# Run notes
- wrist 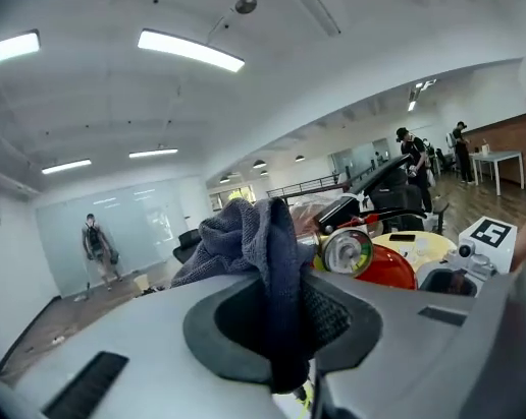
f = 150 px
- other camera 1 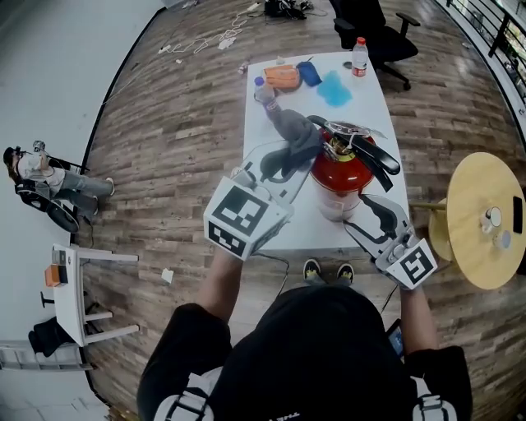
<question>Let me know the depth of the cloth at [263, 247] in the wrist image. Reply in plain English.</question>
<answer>Somewhere near 9 centimeters.</answer>
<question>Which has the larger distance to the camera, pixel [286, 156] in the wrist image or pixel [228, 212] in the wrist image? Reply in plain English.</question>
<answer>My answer is pixel [286, 156] in the wrist image.</answer>
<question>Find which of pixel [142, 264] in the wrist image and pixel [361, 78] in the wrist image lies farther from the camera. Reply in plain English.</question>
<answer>Farther: pixel [142, 264] in the wrist image</answer>
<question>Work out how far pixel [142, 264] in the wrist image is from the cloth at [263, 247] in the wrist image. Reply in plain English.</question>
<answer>Somewhere around 539 centimeters.</answer>
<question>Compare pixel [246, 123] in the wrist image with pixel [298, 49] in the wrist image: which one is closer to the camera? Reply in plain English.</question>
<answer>Pixel [298, 49] in the wrist image, I think.</answer>
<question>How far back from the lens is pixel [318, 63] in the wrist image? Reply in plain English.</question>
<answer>186 centimeters from the camera.</answer>
